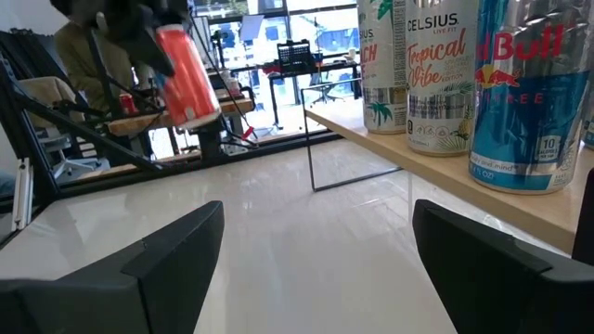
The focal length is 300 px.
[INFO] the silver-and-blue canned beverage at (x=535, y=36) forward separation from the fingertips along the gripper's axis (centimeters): 5.9
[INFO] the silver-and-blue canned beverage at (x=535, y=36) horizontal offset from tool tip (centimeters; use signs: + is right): 10.3
